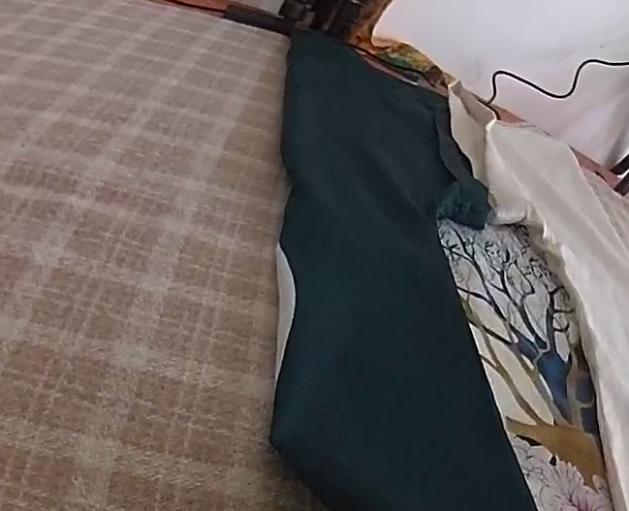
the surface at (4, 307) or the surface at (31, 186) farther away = surface at (31, 186)
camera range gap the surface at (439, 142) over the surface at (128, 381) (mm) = 244
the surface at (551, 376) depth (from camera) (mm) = 269
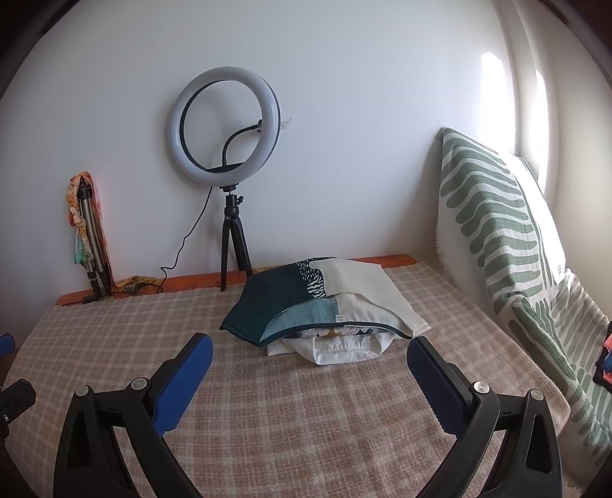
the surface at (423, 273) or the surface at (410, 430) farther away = surface at (423, 273)
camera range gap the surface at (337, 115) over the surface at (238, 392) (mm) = 191
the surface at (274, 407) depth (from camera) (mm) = 254
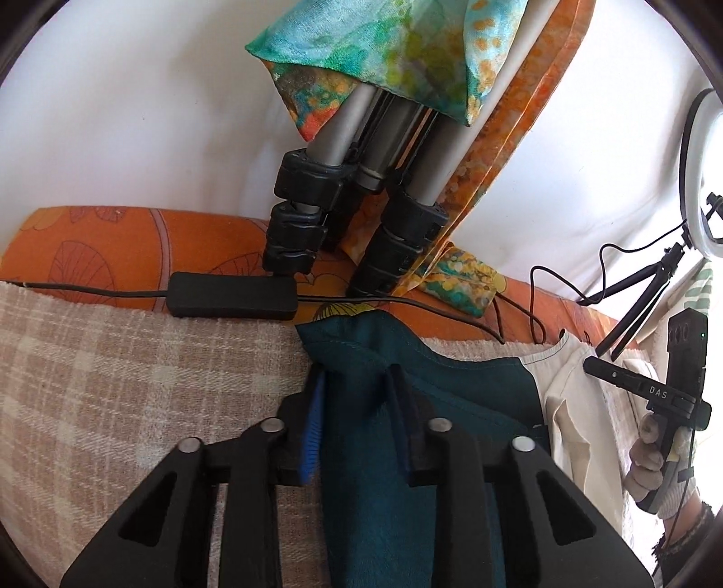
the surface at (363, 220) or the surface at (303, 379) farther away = surface at (363, 220)
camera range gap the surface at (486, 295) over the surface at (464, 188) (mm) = 68
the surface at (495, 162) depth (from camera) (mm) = 108
